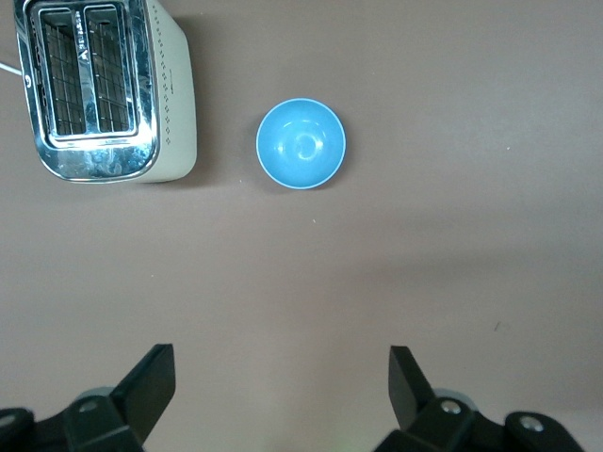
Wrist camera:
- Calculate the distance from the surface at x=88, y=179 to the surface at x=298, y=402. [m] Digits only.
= 0.503
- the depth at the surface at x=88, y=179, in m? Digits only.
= 0.437
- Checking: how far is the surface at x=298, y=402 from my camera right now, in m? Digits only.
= 0.661
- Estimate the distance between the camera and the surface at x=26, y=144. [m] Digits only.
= 0.605
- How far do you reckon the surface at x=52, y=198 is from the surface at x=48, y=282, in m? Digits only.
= 0.150
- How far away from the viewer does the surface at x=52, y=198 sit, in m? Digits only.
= 0.616
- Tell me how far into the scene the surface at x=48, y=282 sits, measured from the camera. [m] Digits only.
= 0.636
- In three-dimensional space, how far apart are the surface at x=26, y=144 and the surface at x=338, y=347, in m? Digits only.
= 0.633
